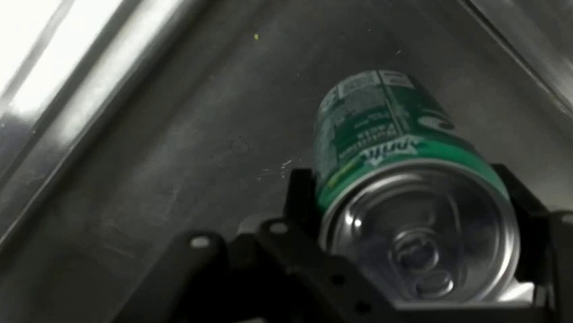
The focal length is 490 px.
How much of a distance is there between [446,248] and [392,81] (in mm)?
69

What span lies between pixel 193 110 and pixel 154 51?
143mm

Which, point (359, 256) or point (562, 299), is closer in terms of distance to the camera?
point (562, 299)

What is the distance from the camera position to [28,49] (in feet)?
0.780

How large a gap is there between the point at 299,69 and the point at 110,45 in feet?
0.538

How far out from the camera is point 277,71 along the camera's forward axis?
0.373 meters

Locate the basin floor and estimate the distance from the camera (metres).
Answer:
(235,84), 0.379 metres

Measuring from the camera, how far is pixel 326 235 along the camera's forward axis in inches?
5.47

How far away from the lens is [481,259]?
0.136 m

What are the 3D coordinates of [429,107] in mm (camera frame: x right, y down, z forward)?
(47, -18, 159)

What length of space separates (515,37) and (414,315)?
18.3cm

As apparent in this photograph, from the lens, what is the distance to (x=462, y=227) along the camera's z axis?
0.443 feet

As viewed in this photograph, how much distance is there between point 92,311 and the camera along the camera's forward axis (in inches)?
15.94

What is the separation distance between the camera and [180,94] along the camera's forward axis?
1.249 feet

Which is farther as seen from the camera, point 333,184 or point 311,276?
point 333,184

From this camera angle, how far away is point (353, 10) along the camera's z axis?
34.6 cm

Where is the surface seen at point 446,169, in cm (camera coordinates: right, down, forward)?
(4.2, 0.2, 12.9)
